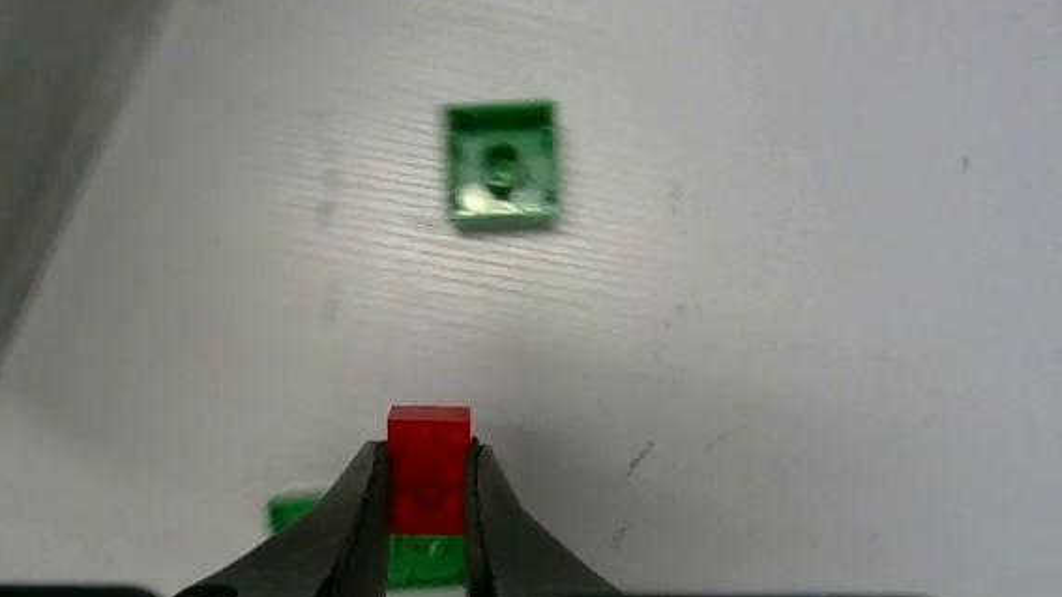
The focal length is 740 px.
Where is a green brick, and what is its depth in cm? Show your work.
Position in the image: (502, 145)
Edges: (498, 104), (506, 227)
Span in pixels = sqrt((506 - 498)^2 + (227 - 104)^2) = 123 px
True span ≈ 3.3 cm
Depth = focal length * true span / span in pixels = 740 * 3.3 / 123 = 19.9 cm
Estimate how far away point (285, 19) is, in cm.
21.8
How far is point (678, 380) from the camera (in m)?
0.219
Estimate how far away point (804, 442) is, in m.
0.218
